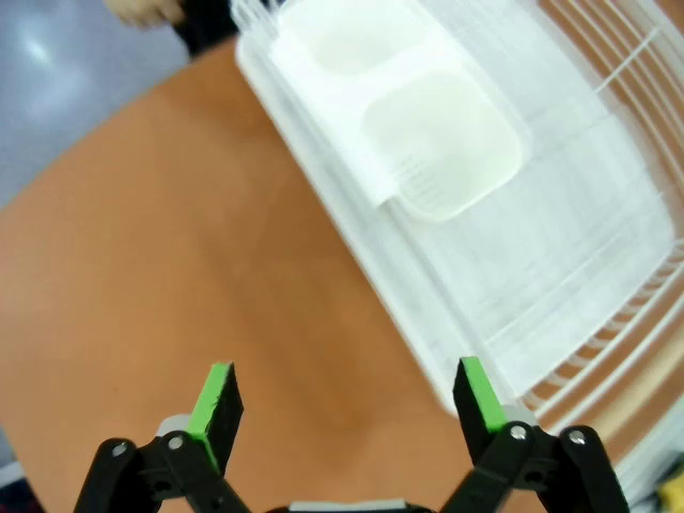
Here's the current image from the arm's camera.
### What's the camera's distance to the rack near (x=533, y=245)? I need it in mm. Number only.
318

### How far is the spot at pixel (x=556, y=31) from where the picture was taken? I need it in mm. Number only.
350

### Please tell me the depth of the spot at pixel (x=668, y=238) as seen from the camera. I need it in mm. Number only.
324

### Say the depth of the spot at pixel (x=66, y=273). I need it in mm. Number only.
317

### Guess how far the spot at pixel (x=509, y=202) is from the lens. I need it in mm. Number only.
323

